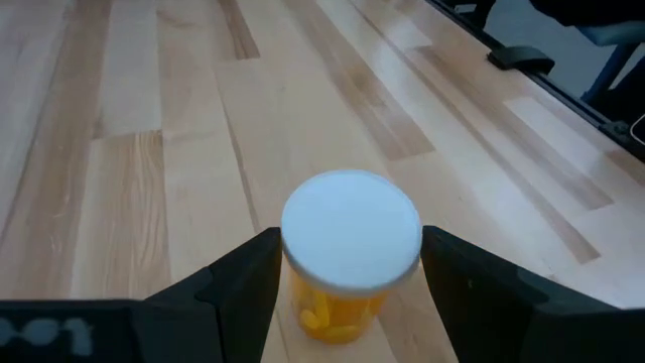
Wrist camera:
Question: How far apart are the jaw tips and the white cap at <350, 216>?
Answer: 0.014 m.

